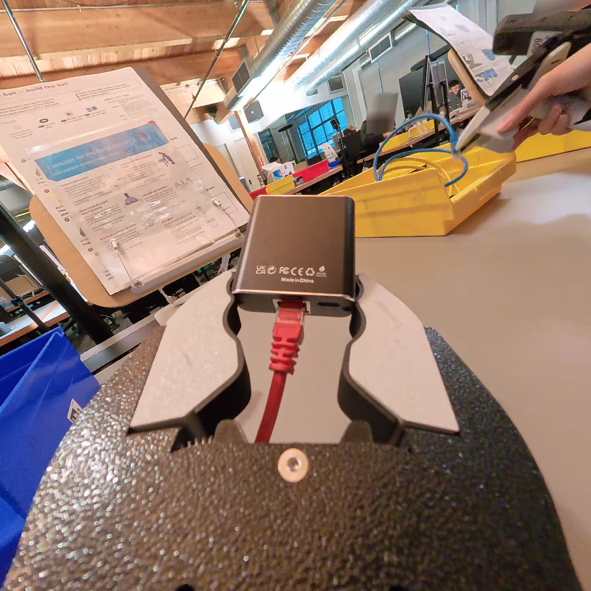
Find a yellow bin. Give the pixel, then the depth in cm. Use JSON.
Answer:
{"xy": [416, 204], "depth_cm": 37.9}

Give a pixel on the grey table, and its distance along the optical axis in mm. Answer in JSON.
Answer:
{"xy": [479, 303], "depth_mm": 230}

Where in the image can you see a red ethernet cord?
(281, 361)

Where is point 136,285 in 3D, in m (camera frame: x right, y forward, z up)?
(-0.259, 0.405, 0.016)

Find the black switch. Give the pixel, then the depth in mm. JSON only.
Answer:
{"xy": [297, 243], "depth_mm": 111}

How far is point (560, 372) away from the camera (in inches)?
6.08

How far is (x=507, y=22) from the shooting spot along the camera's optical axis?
1.131ft

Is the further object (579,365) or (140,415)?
(579,365)

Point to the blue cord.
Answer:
(416, 140)

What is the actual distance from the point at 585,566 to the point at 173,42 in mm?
5494

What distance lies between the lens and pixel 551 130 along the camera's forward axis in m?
0.337

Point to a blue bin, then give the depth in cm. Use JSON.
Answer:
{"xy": [38, 400], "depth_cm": 21.4}

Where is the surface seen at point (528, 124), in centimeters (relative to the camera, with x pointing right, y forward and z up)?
(34.1, 36.3, 25.0)

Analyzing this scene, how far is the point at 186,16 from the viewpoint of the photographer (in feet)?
11.692

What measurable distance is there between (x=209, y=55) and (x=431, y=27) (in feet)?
18.317

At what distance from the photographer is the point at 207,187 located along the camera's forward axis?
495mm

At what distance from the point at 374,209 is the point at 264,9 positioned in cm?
590.2

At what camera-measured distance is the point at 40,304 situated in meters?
3.157

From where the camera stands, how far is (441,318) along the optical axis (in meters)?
0.232

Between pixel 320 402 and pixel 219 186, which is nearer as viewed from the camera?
pixel 320 402

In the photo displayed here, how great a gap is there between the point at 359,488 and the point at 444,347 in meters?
0.054

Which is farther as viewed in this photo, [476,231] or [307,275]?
[476,231]

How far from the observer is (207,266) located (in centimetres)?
277.8
